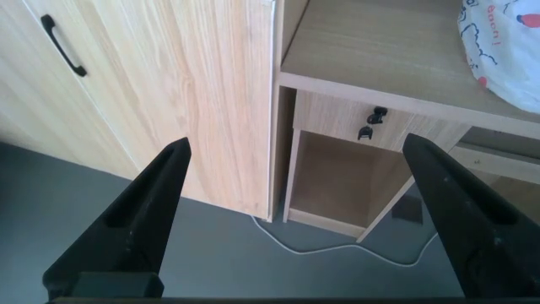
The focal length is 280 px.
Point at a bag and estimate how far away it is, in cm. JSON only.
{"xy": [498, 22], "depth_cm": 41.3}
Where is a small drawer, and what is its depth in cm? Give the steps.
Pixel: (331, 116)
Endpoints: (295, 108), (454, 143)
Span in the image = √((454 − 295)² + (143 − 108)²) = 163 px
Real span ≈ 29.3 cm
Depth = focal length × real span / span in the image = 280 × 29.3 / 163 = 50.3 cm
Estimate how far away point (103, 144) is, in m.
0.866
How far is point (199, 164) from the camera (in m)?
0.795
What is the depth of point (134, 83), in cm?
58.9
